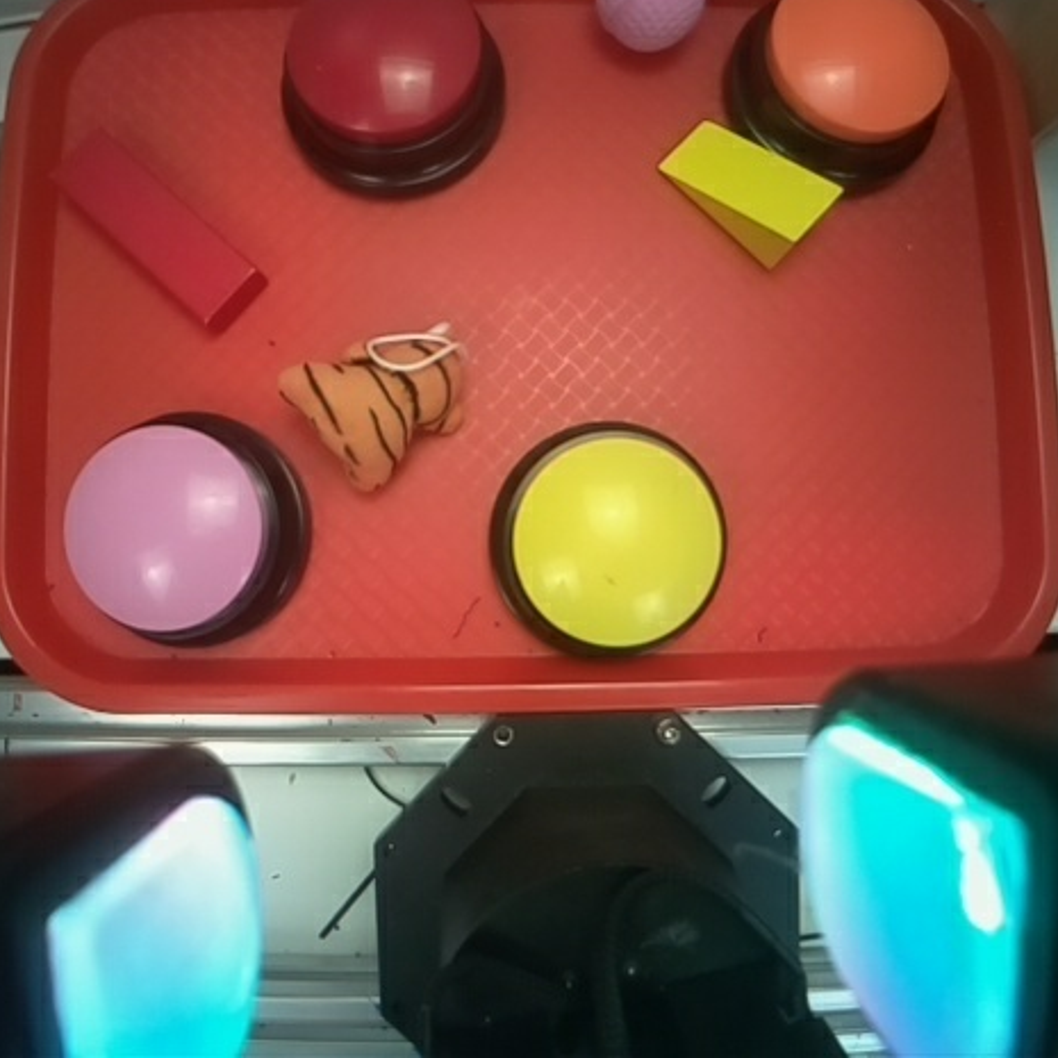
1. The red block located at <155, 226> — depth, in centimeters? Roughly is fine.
27 cm
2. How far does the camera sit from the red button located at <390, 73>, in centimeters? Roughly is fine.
26 cm
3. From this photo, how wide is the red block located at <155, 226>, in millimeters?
28 mm
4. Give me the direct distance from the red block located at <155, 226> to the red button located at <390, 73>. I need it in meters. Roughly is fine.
0.10 m
